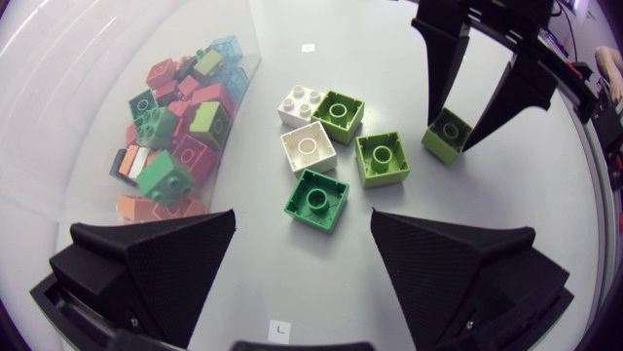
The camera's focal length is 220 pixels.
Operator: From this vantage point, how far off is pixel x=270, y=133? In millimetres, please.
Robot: It's about 192 millimetres away.
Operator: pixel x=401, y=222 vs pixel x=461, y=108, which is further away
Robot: Farther: pixel x=461, y=108
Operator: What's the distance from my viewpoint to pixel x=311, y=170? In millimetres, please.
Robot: Around 151 millimetres.
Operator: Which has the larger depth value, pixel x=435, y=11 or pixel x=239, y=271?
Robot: That would be pixel x=239, y=271.
